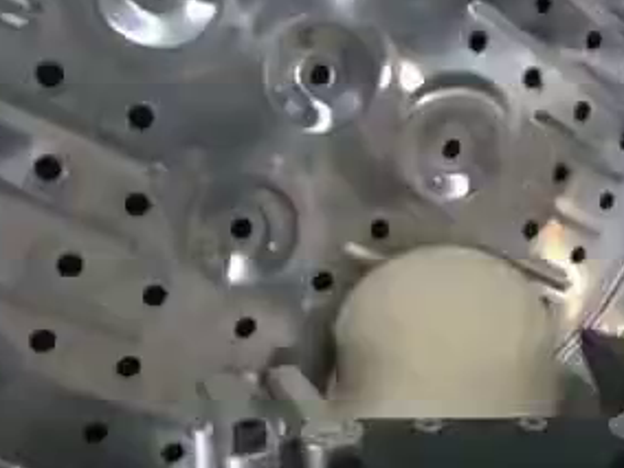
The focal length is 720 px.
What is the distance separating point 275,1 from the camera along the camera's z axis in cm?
18.6

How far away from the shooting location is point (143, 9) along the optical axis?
0.589 feet

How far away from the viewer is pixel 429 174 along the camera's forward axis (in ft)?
0.690

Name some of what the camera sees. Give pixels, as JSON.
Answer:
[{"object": "perforated tray", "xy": [229, 99]}]

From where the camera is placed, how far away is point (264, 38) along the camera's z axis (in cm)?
18.8

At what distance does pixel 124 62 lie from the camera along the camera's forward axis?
0.595 ft
